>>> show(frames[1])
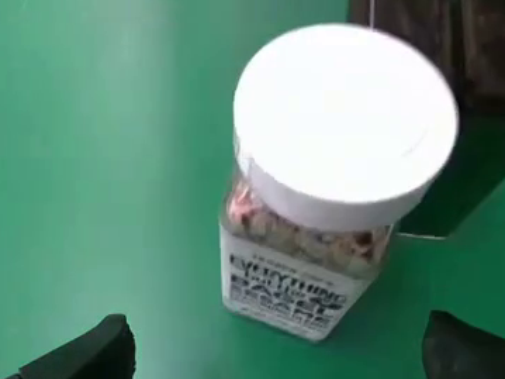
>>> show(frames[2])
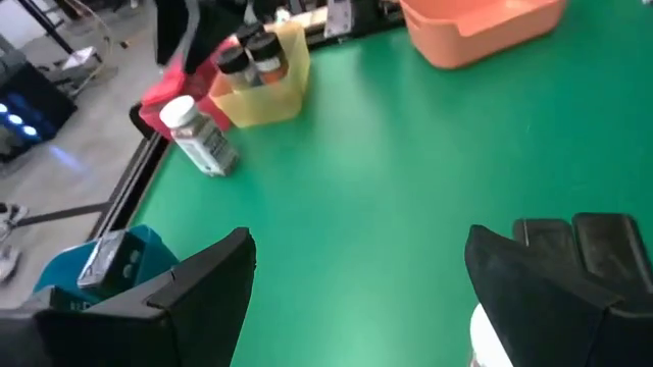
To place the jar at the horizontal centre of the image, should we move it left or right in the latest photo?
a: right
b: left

a

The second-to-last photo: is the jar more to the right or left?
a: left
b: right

b

